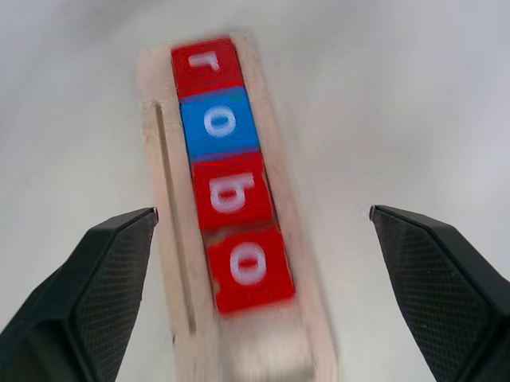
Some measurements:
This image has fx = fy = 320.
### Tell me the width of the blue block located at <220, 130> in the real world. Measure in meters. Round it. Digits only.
0.03

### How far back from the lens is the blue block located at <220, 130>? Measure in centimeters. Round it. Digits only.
14

